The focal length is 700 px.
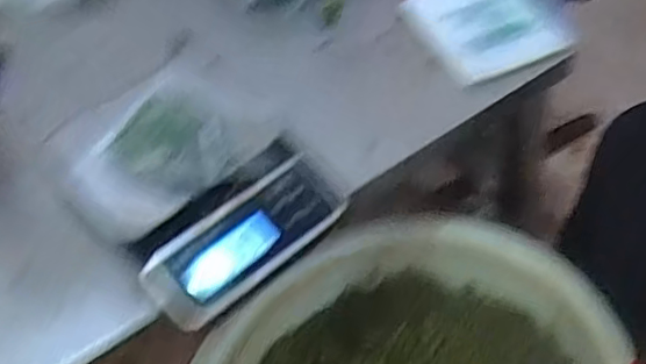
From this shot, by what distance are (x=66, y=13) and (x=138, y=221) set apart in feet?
1.144

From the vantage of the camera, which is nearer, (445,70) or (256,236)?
(256,236)

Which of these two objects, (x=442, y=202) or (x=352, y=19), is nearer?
(x=352, y=19)

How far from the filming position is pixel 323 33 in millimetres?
709

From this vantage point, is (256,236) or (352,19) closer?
(256,236)

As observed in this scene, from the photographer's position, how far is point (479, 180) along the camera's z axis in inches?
41.11

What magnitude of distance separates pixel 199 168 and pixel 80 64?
0.274 metres

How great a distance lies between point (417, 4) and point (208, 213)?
31.2cm

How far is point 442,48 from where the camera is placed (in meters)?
0.665

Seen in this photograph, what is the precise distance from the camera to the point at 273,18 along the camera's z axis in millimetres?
712

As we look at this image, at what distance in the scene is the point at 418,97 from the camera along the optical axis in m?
0.627

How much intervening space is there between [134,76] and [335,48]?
196mm

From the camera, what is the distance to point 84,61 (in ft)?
2.467

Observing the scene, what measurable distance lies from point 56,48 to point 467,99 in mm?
422

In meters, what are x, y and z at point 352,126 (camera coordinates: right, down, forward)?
(0.027, -0.048, 0.612)

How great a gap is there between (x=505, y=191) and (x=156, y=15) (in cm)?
56.5

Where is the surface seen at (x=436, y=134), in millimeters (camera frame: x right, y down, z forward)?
(97, -41, 593)

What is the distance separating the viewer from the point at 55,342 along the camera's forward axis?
529 mm

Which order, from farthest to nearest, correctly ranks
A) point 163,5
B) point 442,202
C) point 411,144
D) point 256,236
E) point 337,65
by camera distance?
point 442,202
point 163,5
point 337,65
point 411,144
point 256,236

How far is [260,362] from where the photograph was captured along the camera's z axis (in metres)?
0.671

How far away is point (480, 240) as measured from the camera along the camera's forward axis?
65.0cm

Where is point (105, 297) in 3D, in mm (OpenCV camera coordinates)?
(-150, 82, 530)

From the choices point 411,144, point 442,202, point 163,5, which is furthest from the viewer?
point 442,202
